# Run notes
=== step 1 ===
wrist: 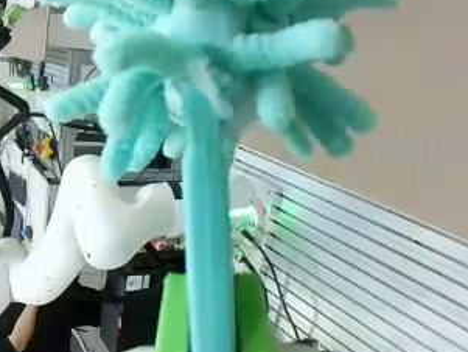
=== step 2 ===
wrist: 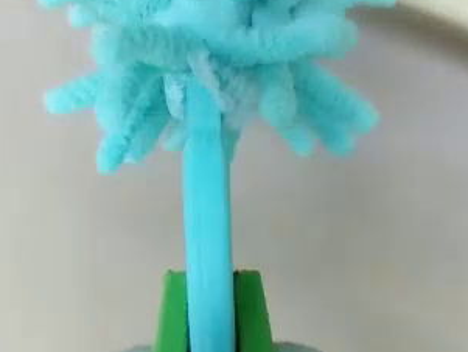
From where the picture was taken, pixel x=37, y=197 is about forty centimetres away.
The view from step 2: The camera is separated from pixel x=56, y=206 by forty centimetres.
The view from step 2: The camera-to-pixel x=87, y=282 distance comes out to forty centimetres.
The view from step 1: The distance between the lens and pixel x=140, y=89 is twelve centimetres.
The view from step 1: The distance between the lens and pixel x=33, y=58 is two hundred forty-four centimetres.
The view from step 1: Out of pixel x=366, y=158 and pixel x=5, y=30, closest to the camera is pixel x=366, y=158.
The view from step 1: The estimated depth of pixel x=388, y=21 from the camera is seventy-three centimetres.
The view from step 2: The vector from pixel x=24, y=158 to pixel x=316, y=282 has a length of twenty-three centimetres.
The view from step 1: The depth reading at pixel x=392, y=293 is ninety centimetres.
